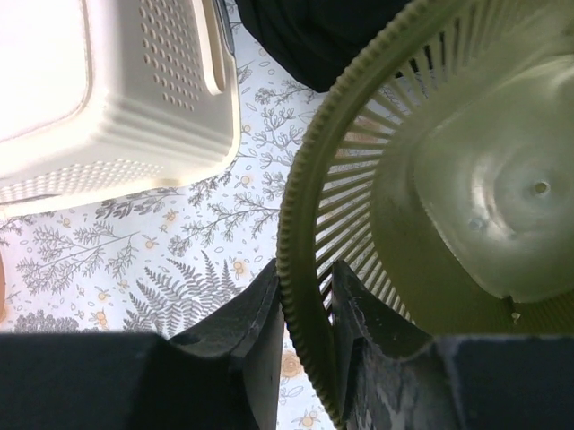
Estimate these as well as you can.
| range to point (x=4, y=282) | 48.9 cm |
| est. distance point (x=354, y=334) to point (x=305, y=82) | 35.0 cm |
| farthest of point (x=354, y=334) and point (x=59, y=121) | point (x=59, y=121) |
| nearest to cam (point (x=510, y=211)|point (x=305, y=82)) | point (x=510, y=211) |
| point (x=249, y=218) depth estimate | 42.4 cm |
| distance camera to point (x=369, y=89) | 10.8 cm |
| dist point (x=4, y=282) to point (x=249, y=218) | 32.1 cm |
